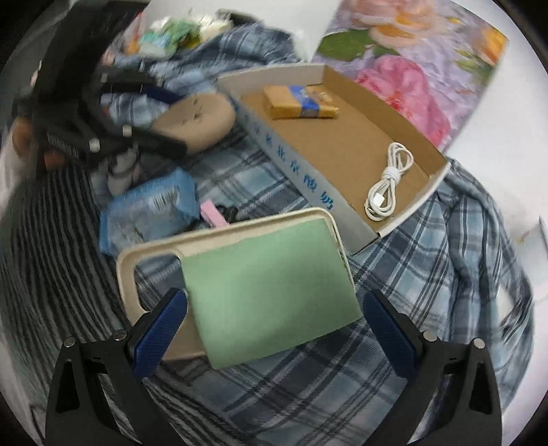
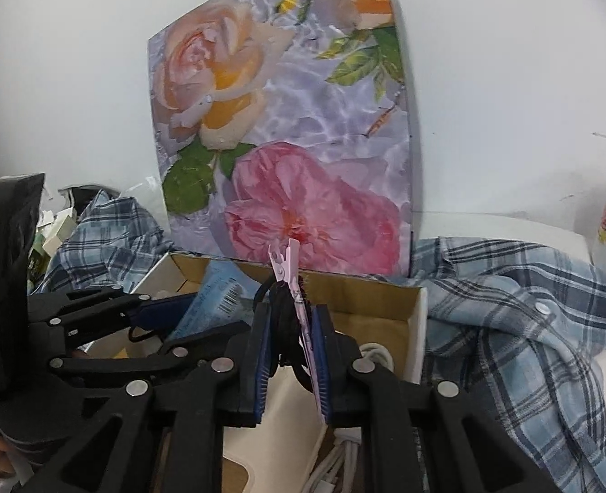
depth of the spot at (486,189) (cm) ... 27
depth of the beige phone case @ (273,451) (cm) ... 13
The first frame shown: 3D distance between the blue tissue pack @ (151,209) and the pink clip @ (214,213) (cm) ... 4
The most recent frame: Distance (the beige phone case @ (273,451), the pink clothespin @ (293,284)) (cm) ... 10
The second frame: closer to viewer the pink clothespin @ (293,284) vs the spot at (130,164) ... pink clothespin @ (293,284)
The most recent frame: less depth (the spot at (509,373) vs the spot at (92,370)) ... spot at (92,370)
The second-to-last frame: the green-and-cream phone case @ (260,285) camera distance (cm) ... 12
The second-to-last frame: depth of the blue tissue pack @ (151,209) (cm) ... 12
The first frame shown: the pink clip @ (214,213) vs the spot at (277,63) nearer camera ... pink clip @ (214,213)
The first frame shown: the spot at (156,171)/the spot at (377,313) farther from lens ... spot at (156,171)
